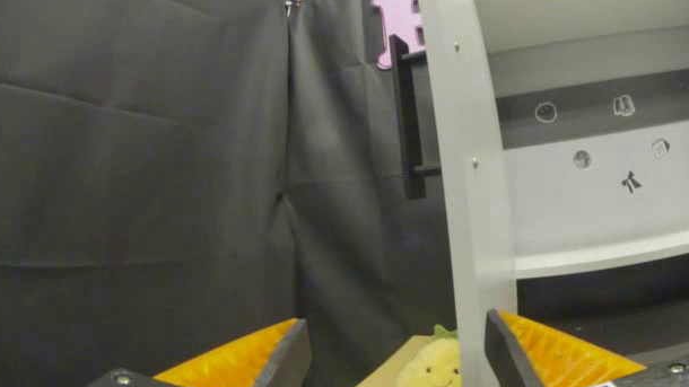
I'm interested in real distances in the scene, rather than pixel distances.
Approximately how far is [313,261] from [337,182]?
252mm

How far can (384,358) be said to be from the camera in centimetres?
88.5

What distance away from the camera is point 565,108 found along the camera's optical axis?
1.978 ft

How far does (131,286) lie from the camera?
2.391 ft

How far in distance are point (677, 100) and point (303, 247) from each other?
38.43 inches

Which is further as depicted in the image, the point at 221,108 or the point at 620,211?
the point at 221,108

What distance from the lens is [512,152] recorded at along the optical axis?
0.665 metres

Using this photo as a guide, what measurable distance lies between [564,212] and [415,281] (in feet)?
1.288

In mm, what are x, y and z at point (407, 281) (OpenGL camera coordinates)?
(144, -245, -844)

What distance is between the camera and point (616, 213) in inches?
21.46

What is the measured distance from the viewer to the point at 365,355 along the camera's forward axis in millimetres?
905

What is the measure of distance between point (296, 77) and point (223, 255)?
60.2 centimetres

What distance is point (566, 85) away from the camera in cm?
59.9

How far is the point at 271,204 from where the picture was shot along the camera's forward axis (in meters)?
0.981

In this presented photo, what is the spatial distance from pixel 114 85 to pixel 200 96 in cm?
28.3

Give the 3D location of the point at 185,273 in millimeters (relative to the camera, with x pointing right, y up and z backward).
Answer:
(-415, -246, -863)

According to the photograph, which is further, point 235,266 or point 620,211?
point 235,266

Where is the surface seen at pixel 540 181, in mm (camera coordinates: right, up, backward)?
(381, 18, -634)

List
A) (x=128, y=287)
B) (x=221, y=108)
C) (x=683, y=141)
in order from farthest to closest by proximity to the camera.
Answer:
(x=221, y=108) → (x=128, y=287) → (x=683, y=141)

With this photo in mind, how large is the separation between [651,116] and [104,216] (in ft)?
3.902

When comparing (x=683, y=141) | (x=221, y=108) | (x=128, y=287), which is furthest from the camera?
(x=221, y=108)

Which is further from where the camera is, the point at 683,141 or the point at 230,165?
the point at 230,165

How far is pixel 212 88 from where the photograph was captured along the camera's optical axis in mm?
1017
